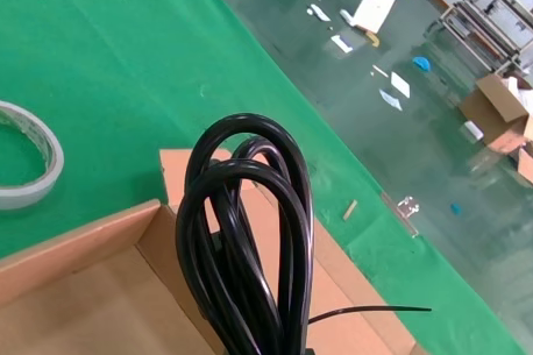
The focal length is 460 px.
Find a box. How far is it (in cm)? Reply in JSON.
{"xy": [491, 107], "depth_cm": 372.0}
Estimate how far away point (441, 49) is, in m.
5.300
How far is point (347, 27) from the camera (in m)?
3.788
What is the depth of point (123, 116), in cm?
43.5
